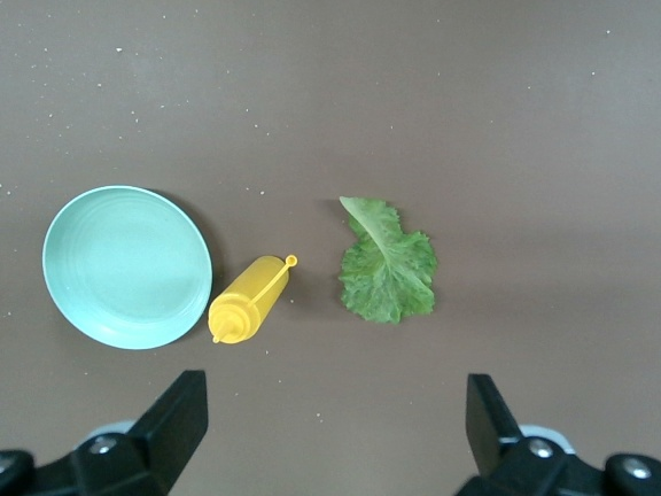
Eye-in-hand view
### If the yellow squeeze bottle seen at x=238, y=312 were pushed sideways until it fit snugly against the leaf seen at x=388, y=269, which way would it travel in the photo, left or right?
right

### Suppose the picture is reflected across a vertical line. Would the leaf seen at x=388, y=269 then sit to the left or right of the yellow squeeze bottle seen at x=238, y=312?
left

